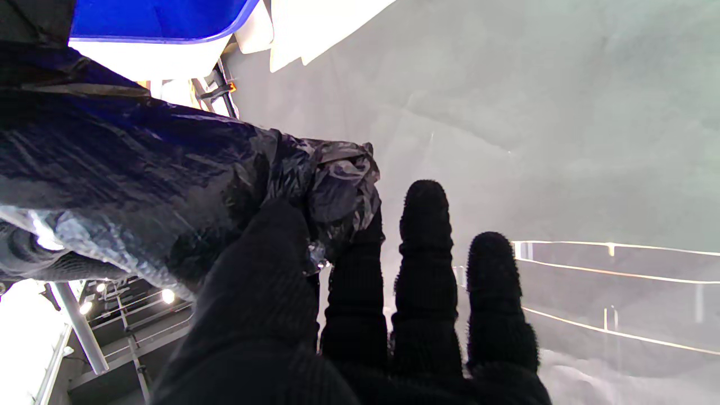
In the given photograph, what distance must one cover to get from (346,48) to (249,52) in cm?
34.0

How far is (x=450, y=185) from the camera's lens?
1.858ft

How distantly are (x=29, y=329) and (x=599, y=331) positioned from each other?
5.603m

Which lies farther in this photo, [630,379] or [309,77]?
[309,77]

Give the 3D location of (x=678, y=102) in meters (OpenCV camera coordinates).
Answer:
(0.362, -0.125, 0.334)

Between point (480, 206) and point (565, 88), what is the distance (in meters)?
0.213

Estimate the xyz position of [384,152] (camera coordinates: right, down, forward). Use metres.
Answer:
(0.064, -0.130, 0.636)

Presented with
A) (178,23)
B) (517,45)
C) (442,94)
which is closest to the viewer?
(178,23)

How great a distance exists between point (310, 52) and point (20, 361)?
514.5 cm

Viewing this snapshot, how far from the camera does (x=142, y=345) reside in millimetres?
4519

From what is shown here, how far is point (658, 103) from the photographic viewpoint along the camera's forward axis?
347mm

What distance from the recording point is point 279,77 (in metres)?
0.815

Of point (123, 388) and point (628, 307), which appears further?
point (123, 388)

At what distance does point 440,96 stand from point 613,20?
0.235m

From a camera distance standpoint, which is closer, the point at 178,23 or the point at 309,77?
the point at 178,23

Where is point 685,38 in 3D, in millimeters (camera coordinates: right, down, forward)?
(357, -190, 321)

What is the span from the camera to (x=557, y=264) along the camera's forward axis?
0.461 metres

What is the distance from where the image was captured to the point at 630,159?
0.375m

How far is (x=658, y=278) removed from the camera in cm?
37.0

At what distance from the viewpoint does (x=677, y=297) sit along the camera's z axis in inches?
14.11

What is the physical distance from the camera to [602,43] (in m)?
0.373

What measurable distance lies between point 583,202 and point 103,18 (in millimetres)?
549

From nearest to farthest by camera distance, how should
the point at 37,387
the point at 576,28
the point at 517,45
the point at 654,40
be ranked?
the point at 654,40 → the point at 576,28 → the point at 517,45 → the point at 37,387
